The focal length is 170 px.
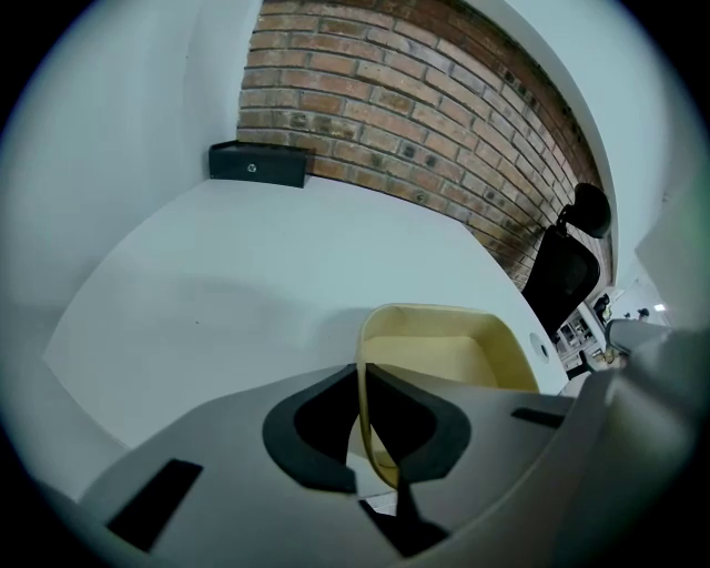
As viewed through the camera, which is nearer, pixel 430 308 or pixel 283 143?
pixel 430 308

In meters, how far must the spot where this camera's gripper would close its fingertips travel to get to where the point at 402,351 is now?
0.047

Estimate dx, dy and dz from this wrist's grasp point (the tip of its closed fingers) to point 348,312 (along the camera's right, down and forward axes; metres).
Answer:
(-0.016, -0.026, 0.051)

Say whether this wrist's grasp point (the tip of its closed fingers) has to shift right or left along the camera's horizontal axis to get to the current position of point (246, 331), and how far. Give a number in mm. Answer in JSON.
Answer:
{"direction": "left", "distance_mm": 97}

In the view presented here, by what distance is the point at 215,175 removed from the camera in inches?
11.31

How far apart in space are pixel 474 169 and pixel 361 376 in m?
0.685

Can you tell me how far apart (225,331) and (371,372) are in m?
0.116

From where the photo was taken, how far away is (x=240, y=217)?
215 mm

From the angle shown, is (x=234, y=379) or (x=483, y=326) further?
(x=483, y=326)

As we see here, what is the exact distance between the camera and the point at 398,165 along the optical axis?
439 mm

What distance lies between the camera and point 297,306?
148 millimetres

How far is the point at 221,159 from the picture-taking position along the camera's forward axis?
0.264m

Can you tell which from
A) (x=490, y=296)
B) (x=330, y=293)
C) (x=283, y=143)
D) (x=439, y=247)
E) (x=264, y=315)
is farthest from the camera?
(x=283, y=143)

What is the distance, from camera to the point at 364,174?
45.5 centimetres

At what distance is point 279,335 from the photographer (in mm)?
125

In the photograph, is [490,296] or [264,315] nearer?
[264,315]

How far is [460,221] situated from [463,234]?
15.9 centimetres

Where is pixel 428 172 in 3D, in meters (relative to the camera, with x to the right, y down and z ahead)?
(0.227, -0.355, 0.452)

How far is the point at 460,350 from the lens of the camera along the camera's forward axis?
151 mm

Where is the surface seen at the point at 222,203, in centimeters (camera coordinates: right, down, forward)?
(-23.6, -14.1, 23.0)

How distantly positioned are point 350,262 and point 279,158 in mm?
303

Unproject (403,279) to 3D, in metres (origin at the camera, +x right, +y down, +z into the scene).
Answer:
(0.062, -0.007, 0.221)

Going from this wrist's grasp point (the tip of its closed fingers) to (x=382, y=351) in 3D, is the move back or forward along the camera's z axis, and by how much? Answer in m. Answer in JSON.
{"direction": "forward", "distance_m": 0.029}

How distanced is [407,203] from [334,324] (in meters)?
0.501

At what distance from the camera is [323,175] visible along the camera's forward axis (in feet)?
1.476

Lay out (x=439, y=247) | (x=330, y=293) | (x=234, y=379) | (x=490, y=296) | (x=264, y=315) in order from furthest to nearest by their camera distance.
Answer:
1. (x=439, y=247)
2. (x=490, y=296)
3. (x=330, y=293)
4. (x=264, y=315)
5. (x=234, y=379)

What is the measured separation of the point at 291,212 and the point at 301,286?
16.8 centimetres
